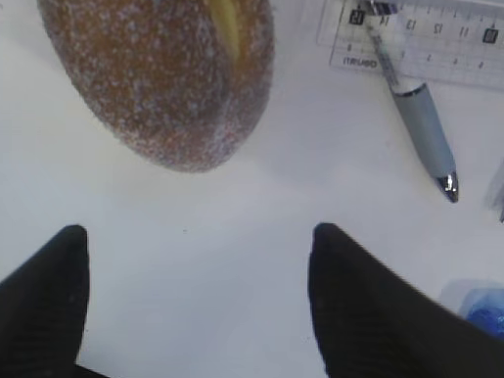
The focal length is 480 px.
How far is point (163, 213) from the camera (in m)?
0.205
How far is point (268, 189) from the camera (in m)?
0.203
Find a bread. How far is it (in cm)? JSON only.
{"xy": [155, 6], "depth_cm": 11.8}
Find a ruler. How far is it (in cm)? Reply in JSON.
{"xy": [441, 37], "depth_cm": 17.8}
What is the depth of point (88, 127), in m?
0.191
